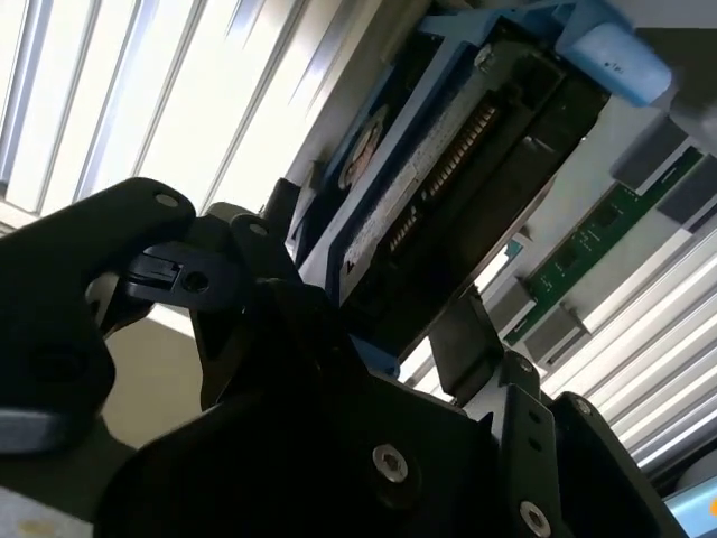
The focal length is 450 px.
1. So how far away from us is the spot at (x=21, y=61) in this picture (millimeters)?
About 211 millimetres.
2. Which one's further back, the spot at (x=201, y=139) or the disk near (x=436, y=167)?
The spot at (x=201, y=139).
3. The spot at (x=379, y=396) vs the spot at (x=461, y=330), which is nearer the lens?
The spot at (x=379, y=396).
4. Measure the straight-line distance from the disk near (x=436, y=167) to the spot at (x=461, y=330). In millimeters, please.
About 67 millimetres.
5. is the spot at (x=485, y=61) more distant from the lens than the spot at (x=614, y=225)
No.
